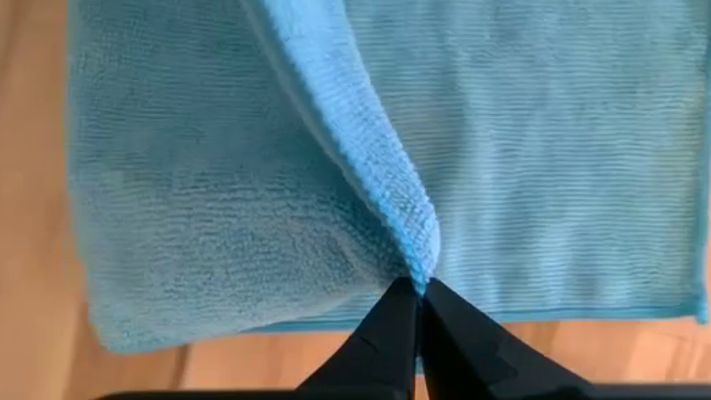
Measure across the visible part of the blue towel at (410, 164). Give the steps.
Real size ≈ 23.9 cm
Opposite edges: (69, 164), (708, 164)
Size in pixels = 708 - 69 = 639 px
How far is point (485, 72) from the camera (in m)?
0.165
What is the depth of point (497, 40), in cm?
16.4
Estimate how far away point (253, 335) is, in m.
0.174
